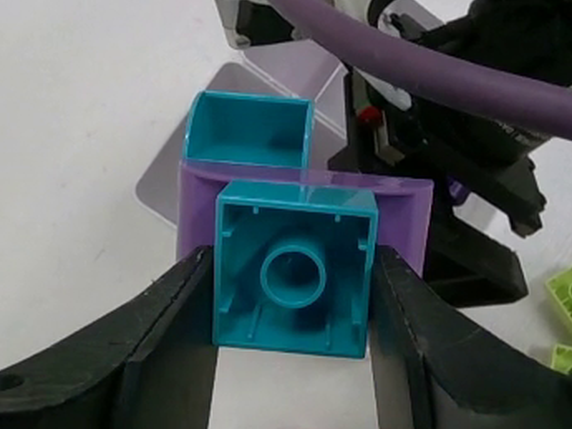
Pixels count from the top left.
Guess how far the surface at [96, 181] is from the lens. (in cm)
The camera is 49.9 cm from the surface at [96, 181].
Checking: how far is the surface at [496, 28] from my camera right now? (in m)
That's 0.218 m.
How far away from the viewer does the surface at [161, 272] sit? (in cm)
It's 46.8 cm away.
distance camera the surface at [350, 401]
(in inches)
It's 16.5 in away.
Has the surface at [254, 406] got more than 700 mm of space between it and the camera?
no
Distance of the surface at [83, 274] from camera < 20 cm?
no
